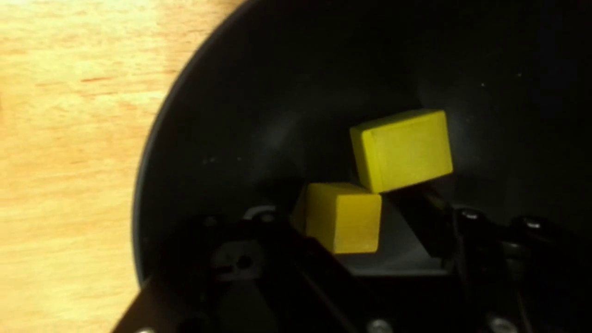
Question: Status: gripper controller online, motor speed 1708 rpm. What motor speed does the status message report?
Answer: The status message reports a motor speed of 1708 rpm.

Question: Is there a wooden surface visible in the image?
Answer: Yes, a light wooden surface is visible.

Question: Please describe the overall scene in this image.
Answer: Two yellow blocks lie in a dark, round-edged container that resembles a bowl or a plate. The container rests on a light wooden surface, and dark gripper fingers are visible at the bottom of the image.

Question: Work out how far the yellow block @ (344,219) is from the camera's viewpoint.
Answer: 138 mm.

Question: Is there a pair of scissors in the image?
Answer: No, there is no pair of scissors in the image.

